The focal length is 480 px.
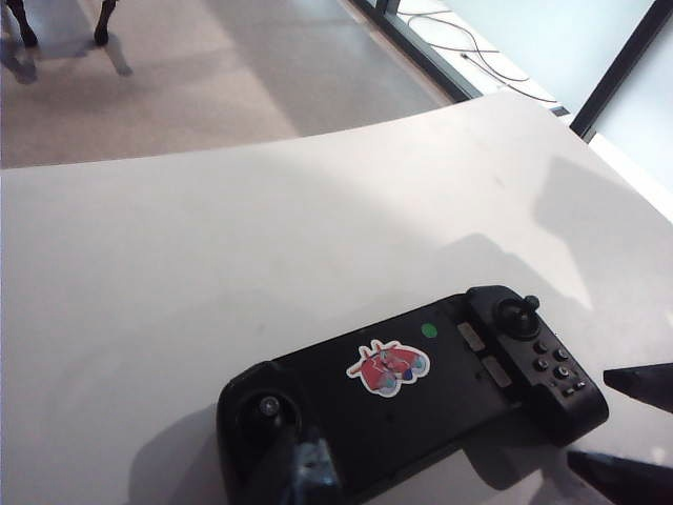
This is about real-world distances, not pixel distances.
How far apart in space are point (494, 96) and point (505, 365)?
1.250 ft

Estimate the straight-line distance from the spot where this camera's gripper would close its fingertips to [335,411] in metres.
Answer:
0.157

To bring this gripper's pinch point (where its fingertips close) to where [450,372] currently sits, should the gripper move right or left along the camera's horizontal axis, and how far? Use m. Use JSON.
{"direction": "right", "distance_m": 0.072}

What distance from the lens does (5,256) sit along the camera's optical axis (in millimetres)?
295

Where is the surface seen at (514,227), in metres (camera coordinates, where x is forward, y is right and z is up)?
(0.425, 0.150, 0.023)

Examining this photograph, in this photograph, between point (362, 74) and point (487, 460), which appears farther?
point (362, 74)

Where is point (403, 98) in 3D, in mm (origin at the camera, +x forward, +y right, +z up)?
(1863, 225, 606)

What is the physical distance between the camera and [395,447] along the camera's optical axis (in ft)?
0.807

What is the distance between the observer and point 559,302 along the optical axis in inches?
14.97

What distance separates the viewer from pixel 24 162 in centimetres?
124.7

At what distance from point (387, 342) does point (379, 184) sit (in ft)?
0.577

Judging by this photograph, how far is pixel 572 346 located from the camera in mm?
355

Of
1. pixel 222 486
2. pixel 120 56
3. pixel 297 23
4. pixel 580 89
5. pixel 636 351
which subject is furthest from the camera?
pixel 297 23

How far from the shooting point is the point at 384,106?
1.795m

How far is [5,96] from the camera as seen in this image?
138.4 cm

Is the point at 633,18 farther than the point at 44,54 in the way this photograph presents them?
No

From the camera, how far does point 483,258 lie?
0.392 meters

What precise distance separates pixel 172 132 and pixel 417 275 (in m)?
1.283

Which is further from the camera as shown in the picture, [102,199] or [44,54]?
[44,54]

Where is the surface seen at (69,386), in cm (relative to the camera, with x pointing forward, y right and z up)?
(25.6, -14.7, -7.1)

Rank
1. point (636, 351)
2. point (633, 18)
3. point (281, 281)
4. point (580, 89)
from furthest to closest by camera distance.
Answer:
point (580, 89), point (633, 18), point (636, 351), point (281, 281)

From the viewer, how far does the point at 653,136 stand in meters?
1.316

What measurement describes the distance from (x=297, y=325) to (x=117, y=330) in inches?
4.21

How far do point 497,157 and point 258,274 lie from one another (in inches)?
11.39

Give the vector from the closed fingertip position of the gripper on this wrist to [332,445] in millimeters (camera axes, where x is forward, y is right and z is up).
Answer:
(141, 3, -57)

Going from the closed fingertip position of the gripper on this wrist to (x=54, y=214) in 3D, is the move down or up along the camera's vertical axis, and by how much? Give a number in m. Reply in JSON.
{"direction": "up", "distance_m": 0.065}

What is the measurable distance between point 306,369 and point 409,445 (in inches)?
2.62
